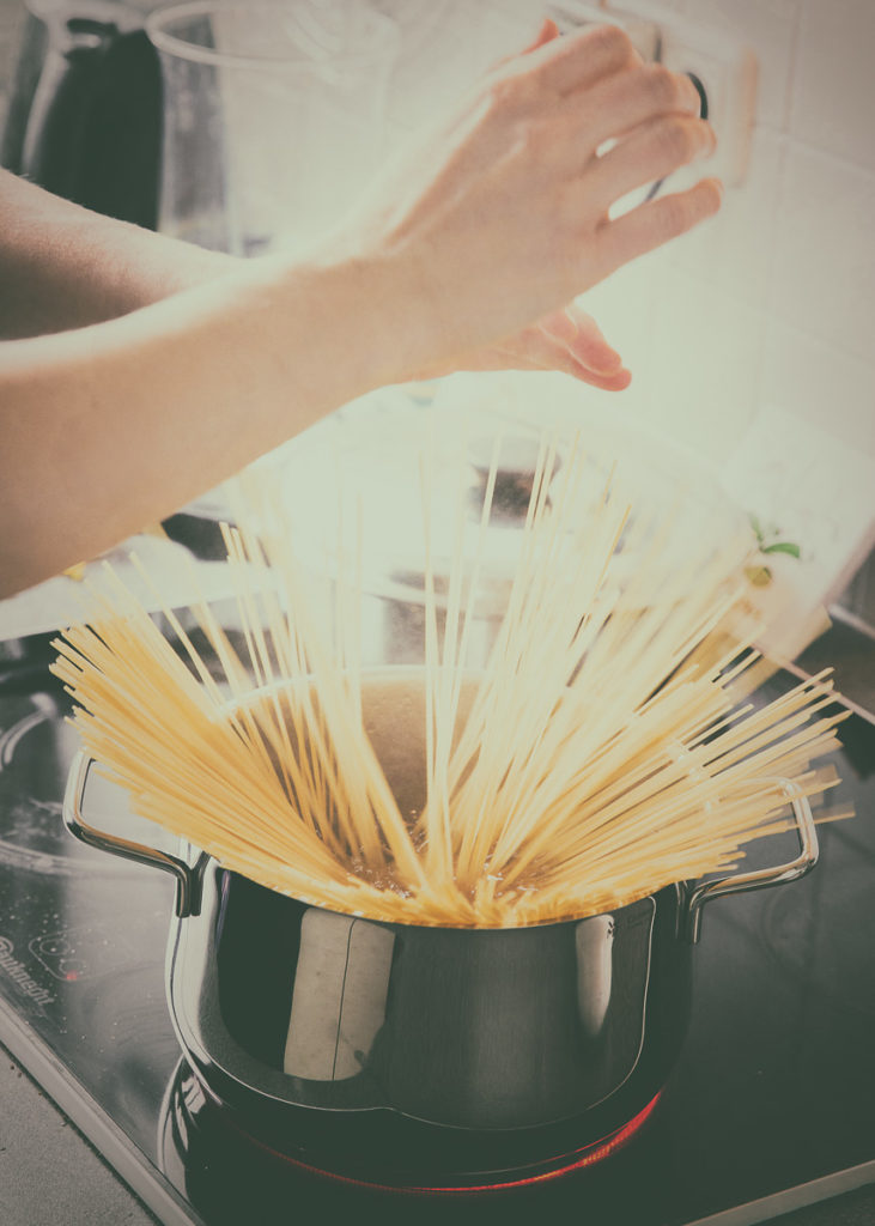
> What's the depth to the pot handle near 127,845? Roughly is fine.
0.75 m
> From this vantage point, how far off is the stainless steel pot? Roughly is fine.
0.70 m
